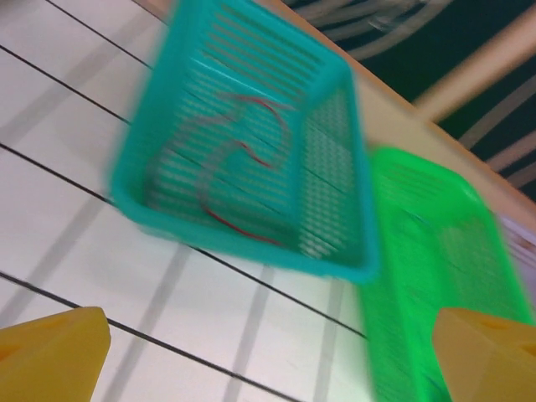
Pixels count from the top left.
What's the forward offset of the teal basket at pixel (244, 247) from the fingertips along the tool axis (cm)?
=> 15.4
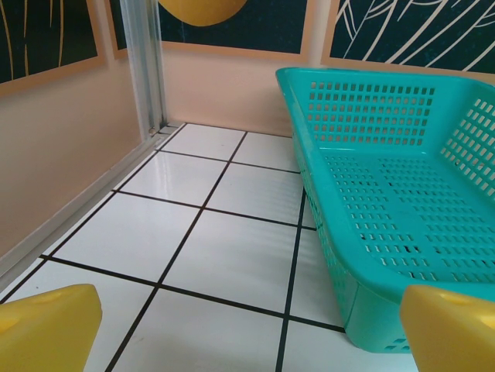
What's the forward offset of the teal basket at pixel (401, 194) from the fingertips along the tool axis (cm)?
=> 24.0
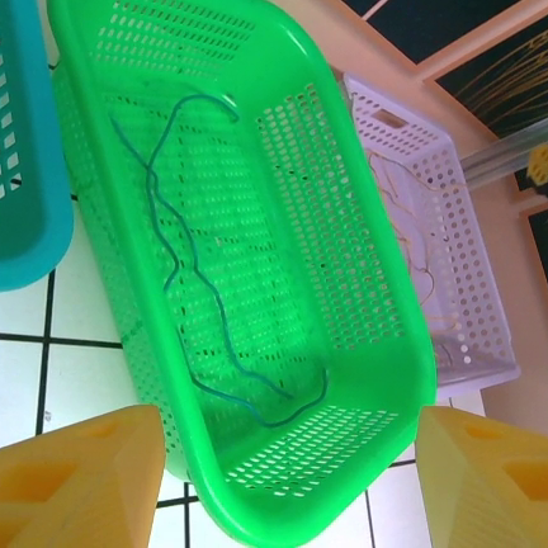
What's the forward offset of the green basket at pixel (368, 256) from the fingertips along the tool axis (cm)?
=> 33.1
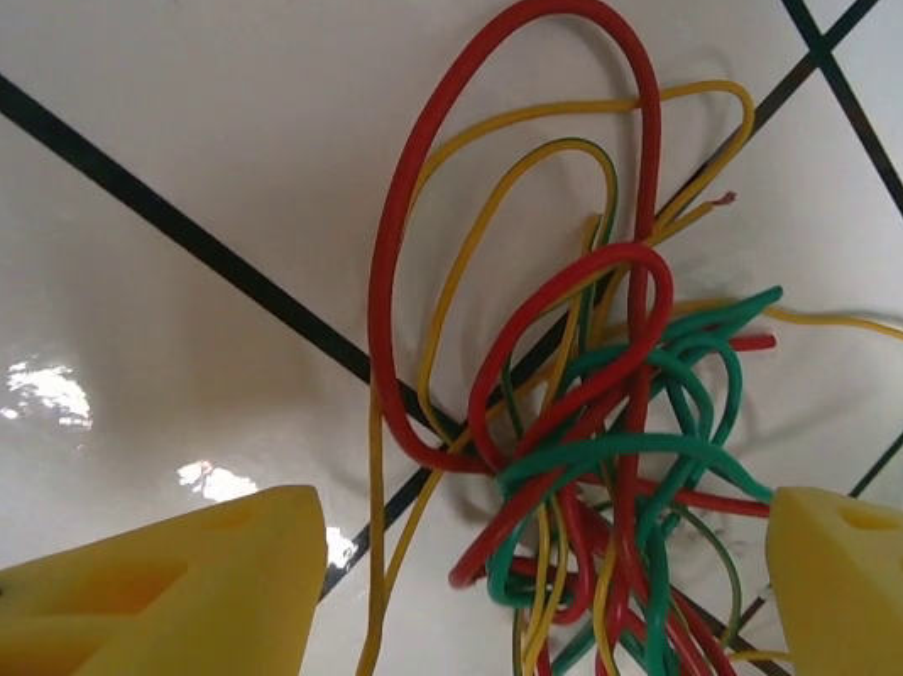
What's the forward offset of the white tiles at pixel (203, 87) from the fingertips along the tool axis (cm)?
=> 2.4
